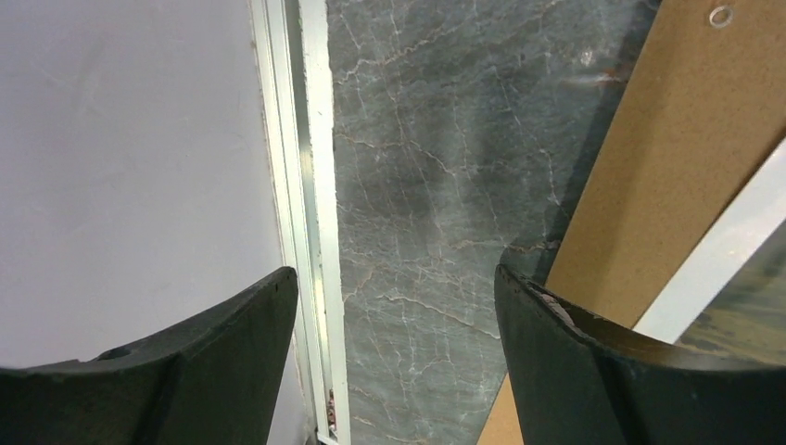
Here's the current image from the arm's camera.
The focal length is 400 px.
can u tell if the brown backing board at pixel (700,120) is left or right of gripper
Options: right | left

right

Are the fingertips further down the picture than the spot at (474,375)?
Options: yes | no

no

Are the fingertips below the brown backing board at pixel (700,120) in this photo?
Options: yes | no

yes

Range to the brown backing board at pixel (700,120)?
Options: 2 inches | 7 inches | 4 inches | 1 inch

4 inches

